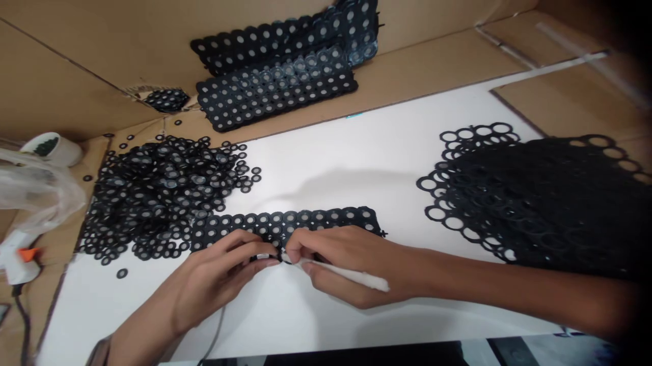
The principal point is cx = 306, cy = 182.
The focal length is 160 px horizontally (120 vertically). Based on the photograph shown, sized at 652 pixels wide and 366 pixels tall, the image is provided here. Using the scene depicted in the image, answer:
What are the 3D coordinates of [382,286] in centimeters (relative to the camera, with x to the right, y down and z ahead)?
(6.1, 11.0, 12.9)

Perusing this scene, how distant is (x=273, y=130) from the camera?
1.054ft

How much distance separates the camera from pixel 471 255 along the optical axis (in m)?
0.196

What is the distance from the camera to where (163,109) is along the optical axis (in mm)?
386

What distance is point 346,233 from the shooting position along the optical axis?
0.178m

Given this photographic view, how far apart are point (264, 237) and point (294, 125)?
10.75 inches

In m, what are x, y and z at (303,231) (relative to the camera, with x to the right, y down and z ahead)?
(-0.002, 0.069, 0.174)

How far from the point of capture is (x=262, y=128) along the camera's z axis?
32.9 cm

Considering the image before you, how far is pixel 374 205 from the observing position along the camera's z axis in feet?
0.778

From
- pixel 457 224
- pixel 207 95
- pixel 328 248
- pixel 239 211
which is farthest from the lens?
pixel 207 95

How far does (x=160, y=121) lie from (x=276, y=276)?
20.45 inches

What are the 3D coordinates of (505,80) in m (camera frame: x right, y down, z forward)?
(0.326, -0.224, 0.264)

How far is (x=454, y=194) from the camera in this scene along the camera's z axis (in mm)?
222

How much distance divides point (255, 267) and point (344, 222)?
143 millimetres

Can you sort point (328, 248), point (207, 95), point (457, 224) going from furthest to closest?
point (207, 95) → point (457, 224) → point (328, 248)

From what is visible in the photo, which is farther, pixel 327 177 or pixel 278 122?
pixel 278 122

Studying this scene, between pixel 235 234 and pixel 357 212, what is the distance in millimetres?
172

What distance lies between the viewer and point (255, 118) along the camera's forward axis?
0.318 meters

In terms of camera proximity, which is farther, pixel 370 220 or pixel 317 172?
pixel 317 172

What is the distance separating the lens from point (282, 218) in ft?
0.835

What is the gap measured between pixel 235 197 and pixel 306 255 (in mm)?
177

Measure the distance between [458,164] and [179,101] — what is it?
0.589m
